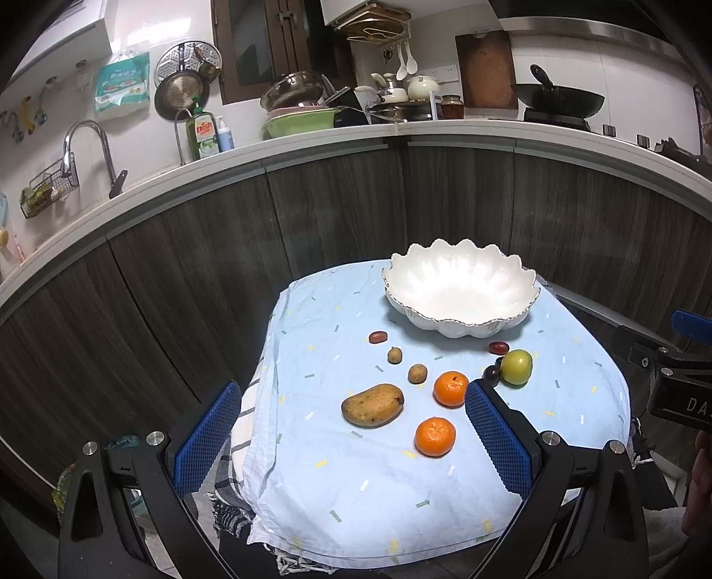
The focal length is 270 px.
**Which one is less deep in the scene, point (422, 386) or point (312, 490)?**
point (312, 490)

**What's the camera depth reading for point (423, 286) (meters)? A rough figure will do.**
0.54

**What distance is there between point (312, 490) and point (498, 185) (meters)? A rough figure will do.**
0.72

**quick q: point (428, 365) under 0.2 m from the cam? (yes/no)**
no

**Next: point (402, 306) or point (233, 308), which is closer to the camera?**
point (402, 306)

**Calculate the distance from point (423, 286) to point (422, 386). Give it in meters. A rough figure will do.**
0.24

**Tell me the distance between point (233, 308) and point (402, 306). Give it in meters. A rough figure will do.**
0.44

**What is the depth value of point (498, 185) (meters)? A rough figure will do.**
0.57

